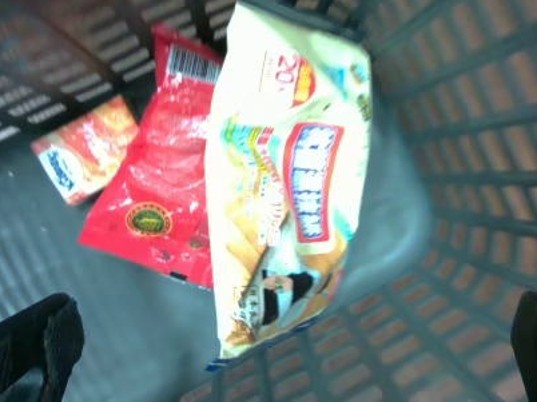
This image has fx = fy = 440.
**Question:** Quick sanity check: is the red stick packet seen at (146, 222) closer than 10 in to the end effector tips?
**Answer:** yes

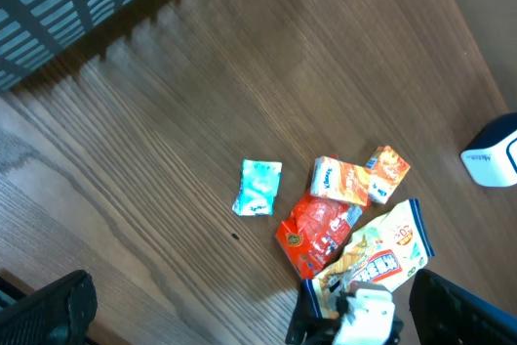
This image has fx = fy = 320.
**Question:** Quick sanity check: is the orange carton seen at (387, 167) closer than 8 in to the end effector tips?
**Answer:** no

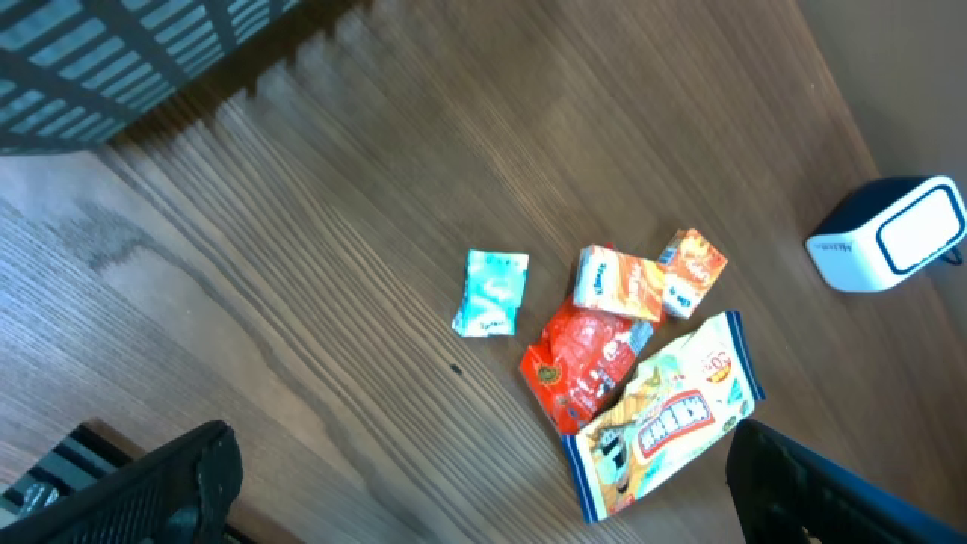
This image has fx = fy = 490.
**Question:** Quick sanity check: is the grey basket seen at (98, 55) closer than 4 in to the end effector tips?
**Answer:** no

